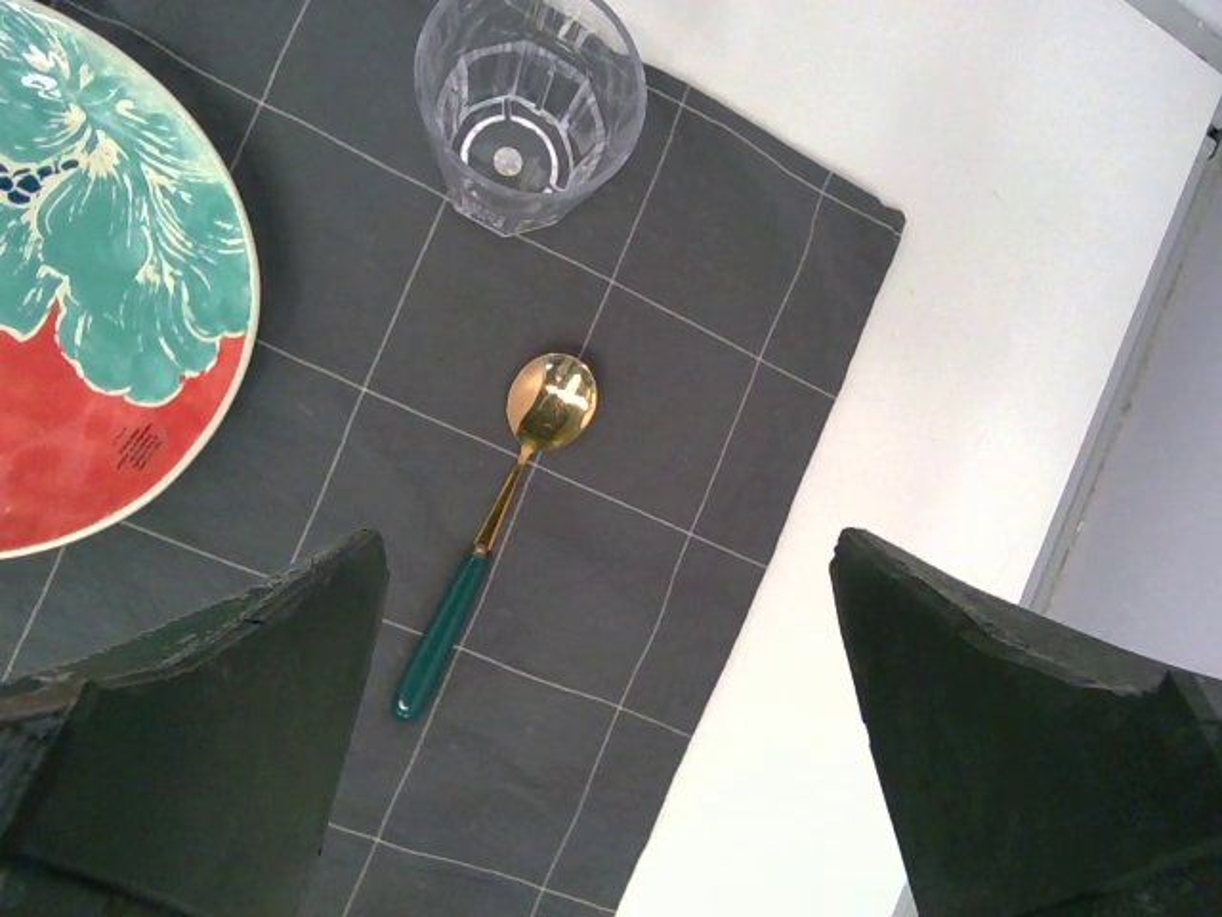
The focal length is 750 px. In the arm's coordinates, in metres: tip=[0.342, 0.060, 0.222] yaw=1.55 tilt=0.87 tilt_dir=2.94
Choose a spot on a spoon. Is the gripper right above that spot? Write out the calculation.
Spoon: at (554, 392)
Going straight down, the gripper lands at: (513, 475)
Error right in the picture ~ 0.016 m
Error up in the picture ~ 0.038 m
Picture right, in the arm's axes = (cos(yaw), sin(yaw)) = (cos(1.55), sin(1.55)) = (0.021, 1.000)
Picture up, in the arm's axes = (-sin(yaw), cos(yaw)) = (-1.000, 0.021)
Move = error right * picture right + error up * picture up = 0.016 * (0.021, 1.000) + 0.038 * (-1.000, 0.021) = (-0.038, 0.017) m
New position = tip + move = (0.342, 0.060) + (-0.038, 0.017) = (0.304, 0.077) m
Length of the move = sqrt((-0.038)**2 + 0.017**2) = 0.042 m
Lined up (within 0.02 m)? 0.042 >= 0.02, so no
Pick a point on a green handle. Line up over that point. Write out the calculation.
Green handle: at (430, 658)
Going straight down, the gripper lands at: (513, 475)
Error right in the picture ~ -0.039 m
Error up in the picture ~ -0.084 m
Picture right, in the arm's axes = (cos(yaw), sin(yaw)) = (cos(1.55), sin(1.55)) = (0.021, 1.000)
Picture up, in the arm's axes = (-sin(yaw), cos(yaw)) = (-1.000, 0.021)
Move = error right * picture right + error up * picture up = -0.039 * (0.021, 1.000) + (-0.084) * (-1.000, 0.021) = (0.083, -0.041) m
New position = tip + move = (0.342, 0.060) + (0.083, -0.041) = (0.425, 0.019) m
Length of the move = sqrt(0.083**2 + (-0.041)**2) = 0.093 m
Already lined up (within 0.02 m)? 0.093 >= 0.02, so no
